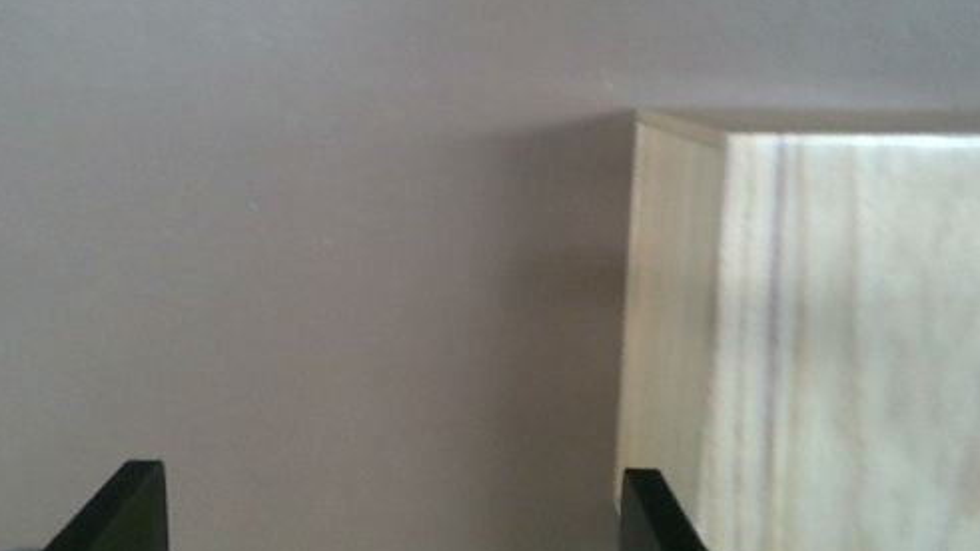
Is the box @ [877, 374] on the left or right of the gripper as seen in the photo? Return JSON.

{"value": "right"}

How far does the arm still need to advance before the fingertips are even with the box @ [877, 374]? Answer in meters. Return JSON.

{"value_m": 0.266}

